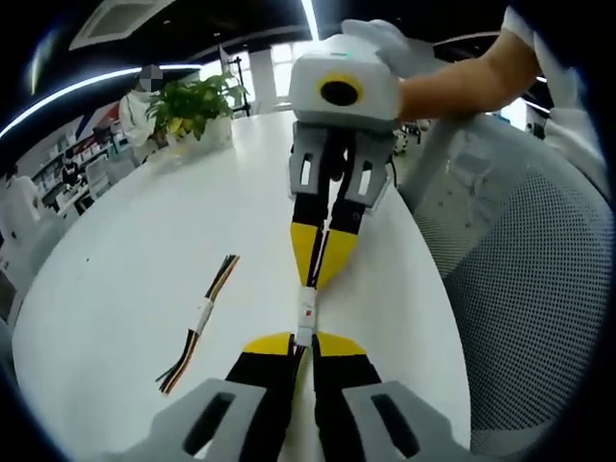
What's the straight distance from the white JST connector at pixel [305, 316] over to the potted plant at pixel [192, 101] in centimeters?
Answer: 71.5 cm
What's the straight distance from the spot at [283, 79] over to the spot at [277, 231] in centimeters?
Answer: 525.1 cm
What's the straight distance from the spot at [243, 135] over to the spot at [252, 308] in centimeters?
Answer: 85.8 cm
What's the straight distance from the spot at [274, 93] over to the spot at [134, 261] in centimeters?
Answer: 523.5 cm
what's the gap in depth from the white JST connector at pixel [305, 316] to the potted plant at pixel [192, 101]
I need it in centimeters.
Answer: 34.5 cm
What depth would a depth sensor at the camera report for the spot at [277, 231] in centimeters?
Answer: 24.3 cm
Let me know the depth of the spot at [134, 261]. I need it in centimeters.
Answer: 22.5 cm
